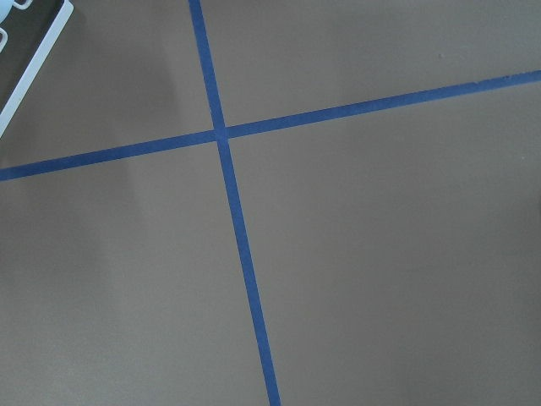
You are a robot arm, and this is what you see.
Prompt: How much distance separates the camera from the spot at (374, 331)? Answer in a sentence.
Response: The camera is 36.1 centimeters from the spot at (374, 331).

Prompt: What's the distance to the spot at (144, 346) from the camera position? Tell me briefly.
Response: Roughly 34.5 centimeters from the viewpoint.

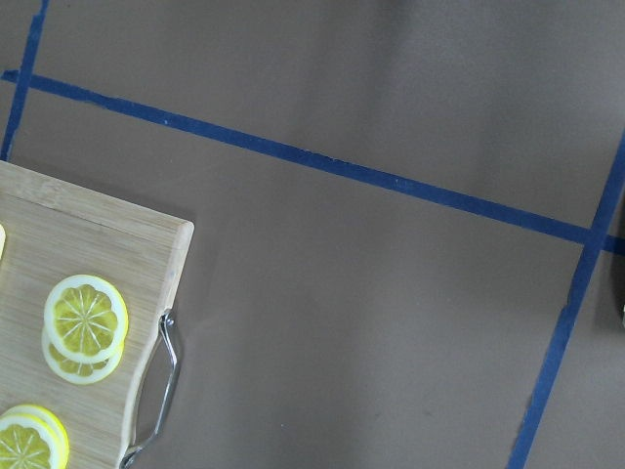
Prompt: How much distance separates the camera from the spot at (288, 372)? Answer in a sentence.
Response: The camera is 30.8 centimeters from the spot at (288, 372).

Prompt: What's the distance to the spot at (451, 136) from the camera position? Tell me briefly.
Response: Roughly 28.7 centimeters from the viewpoint.

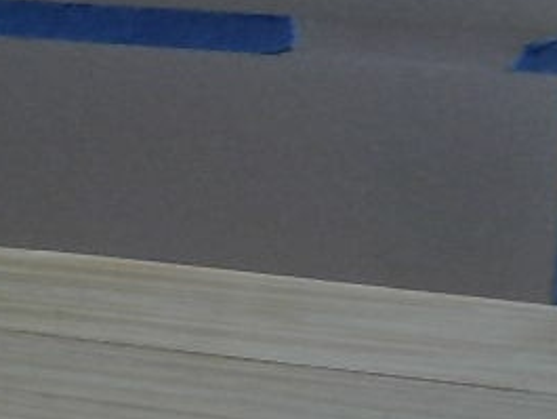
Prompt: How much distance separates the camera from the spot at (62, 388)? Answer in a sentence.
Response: The camera is 22.3 centimeters from the spot at (62, 388).

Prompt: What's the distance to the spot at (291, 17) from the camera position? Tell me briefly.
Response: Roughly 25.0 centimeters from the viewpoint.

